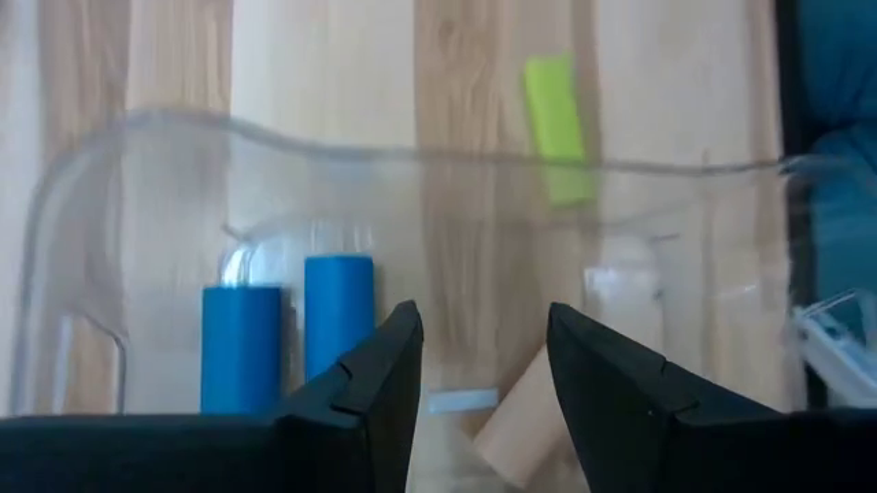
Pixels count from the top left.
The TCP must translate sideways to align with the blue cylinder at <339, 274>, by 5.3 centimetres to the left.
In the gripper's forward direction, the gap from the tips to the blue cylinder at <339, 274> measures 7.0 centimetres.
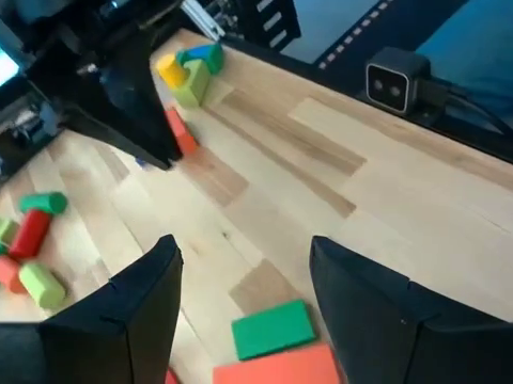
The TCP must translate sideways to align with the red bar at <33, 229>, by 24.5 centimetres to the left.
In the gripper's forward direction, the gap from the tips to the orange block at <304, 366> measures 8.6 centimetres.
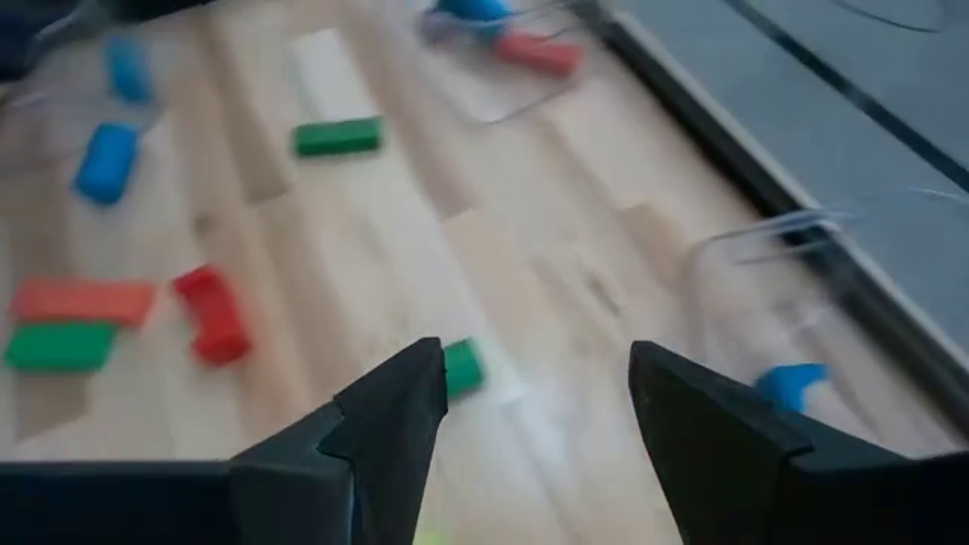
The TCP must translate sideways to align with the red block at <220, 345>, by 18.6 centimetres to the left.
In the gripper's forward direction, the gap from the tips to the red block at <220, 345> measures 18.1 centimetres.
